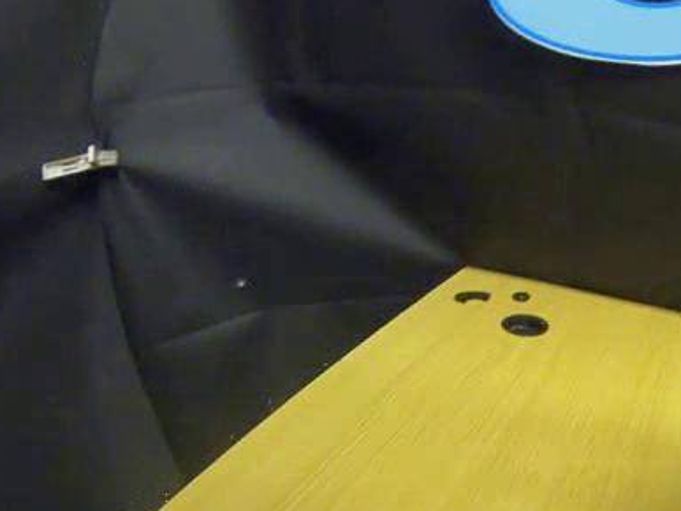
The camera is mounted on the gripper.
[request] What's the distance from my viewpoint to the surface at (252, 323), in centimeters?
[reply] 81.4 cm.
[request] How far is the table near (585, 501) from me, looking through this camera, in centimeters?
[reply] 33.8 cm.
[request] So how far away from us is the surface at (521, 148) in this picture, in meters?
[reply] 0.624 m.
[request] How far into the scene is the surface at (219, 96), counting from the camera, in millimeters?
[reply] 749 mm.
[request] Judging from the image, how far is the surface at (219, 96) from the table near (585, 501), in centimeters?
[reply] 70.3 cm.
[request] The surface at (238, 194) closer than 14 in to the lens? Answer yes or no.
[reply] No.
